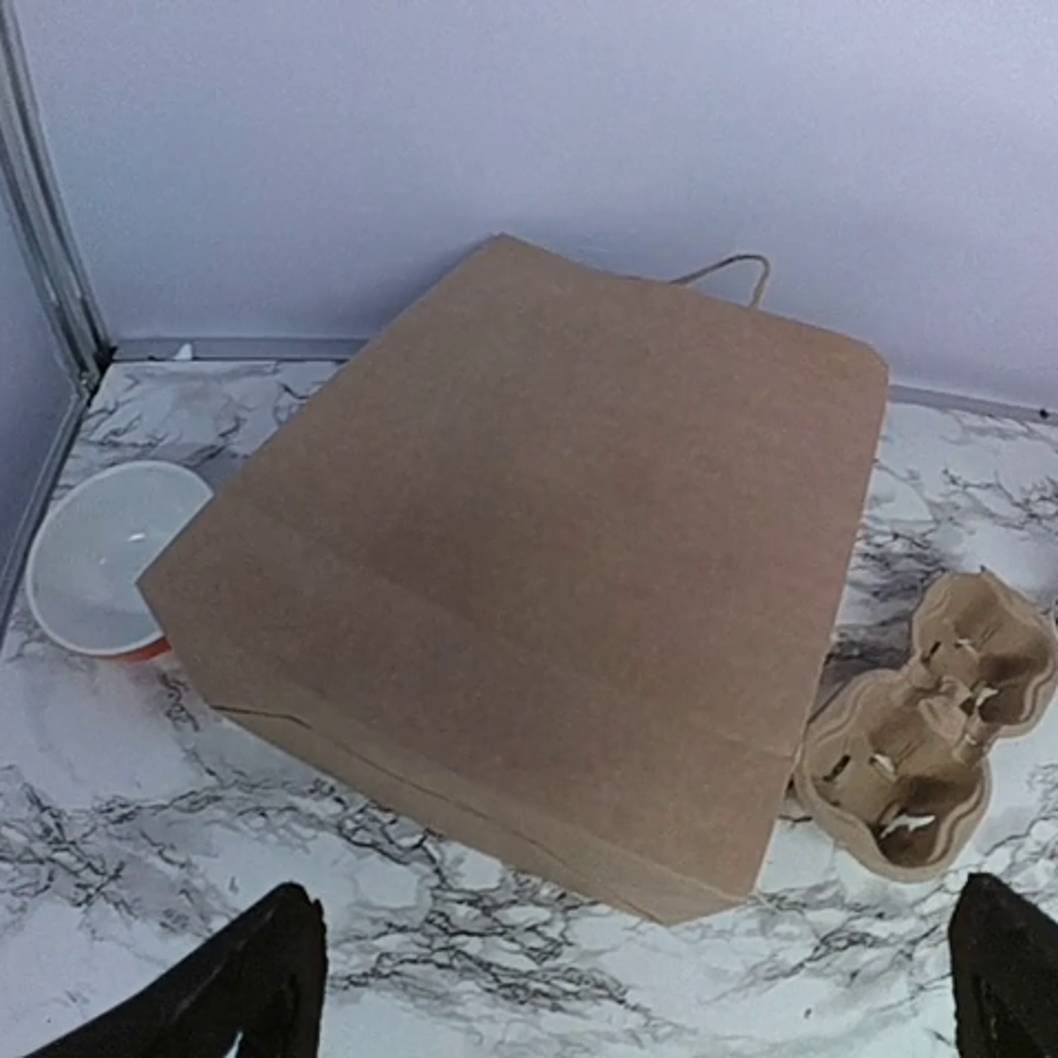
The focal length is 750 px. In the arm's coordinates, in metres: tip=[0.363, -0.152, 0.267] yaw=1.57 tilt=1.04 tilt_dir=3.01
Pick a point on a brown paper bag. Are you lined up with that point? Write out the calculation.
Brown paper bag: pixel (519, 585)
Spot straight below the gripper: (527, 969)
Offset right in the image ~ -0.015 m
Offset up in the image ~ 0.141 m
Image right, in the arm's axes = (cos(yaw), sin(yaw)) = (cos(1.57), sin(1.57)) = (0.001, 1.000)
Image up, in the arm's axes = (-sin(yaw), cos(yaw)) = (-1.000, 0.001)
Move = offset right * image right + offset up * image up = -0.015 * (0.001, 1.000) + 0.141 * (-1.000, 0.001) = (-0.141, -0.015) m
Goal = tip + move = (0.363, -0.152) + (-0.141, -0.015) = (0.222, -0.167) m
Length of the move = sqrt((-0.141)**2 + (-0.015)**2) = 0.142 m
Lined up (within 0.02 m)? 0.142 >= 0.02, so no
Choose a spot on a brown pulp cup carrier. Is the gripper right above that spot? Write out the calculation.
Brown pulp cup carrier: pixel (891, 776)
Spot straight below the gripper: (527, 969)
Offset right in the image ~ 0.200 m
Offset up in the image ~ 0.099 m
Image right, in the arm's axes = (cos(yaw), sin(yaw)) = (cos(1.57), sin(1.57)) = (0.001, 1.000)
Image up, in the arm's axes = (-sin(yaw), cos(yaw)) = (-1.000, 0.001)
Move = offset right * image right + offset up * image up = 0.200 * (0.001, 1.000) + 0.099 * (-1.000, 0.001) = (-0.099, 0.200) m
Goal = tip + move = (0.363, -0.152) + (-0.099, 0.200) = (0.264, 0.048) m
Length of the move = sqrt((-0.099)**2 + 0.200**2) = 0.223 m
Lined up (within 0.02 m)? 0.223 >= 0.02, so no
